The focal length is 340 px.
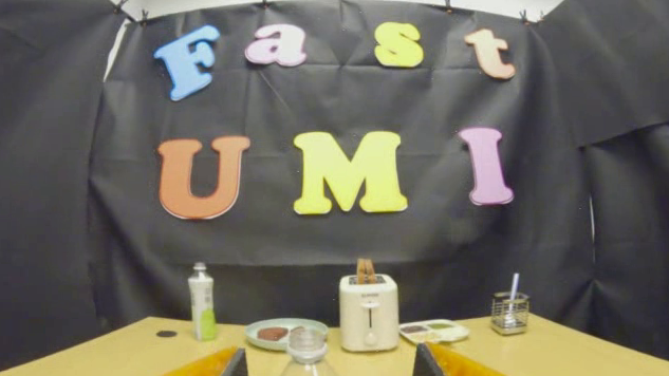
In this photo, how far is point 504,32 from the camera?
1224 mm

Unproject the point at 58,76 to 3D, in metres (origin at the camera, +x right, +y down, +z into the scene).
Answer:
(-0.908, -0.460, 0.784)

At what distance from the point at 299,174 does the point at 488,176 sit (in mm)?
618

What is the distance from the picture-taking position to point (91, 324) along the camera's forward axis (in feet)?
2.626

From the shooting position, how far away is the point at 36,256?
669mm

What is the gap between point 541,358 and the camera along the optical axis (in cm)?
45.6

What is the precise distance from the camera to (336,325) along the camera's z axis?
3.032 feet

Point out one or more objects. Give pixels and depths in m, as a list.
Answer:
- table (84,373): 0.381 m

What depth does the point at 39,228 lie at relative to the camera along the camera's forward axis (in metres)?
0.700

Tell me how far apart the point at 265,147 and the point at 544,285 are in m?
1.078

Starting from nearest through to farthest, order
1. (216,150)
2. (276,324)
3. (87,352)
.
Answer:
(87,352) → (276,324) → (216,150)

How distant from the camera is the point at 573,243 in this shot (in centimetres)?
96.8

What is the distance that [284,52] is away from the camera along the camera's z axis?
1.163m

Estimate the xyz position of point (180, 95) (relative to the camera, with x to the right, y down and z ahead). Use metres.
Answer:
(-0.559, -0.401, 1.116)

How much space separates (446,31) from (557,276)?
1160 millimetres

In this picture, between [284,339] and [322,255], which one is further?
[322,255]

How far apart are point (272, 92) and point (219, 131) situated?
23.9cm

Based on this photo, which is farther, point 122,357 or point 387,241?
point 387,241
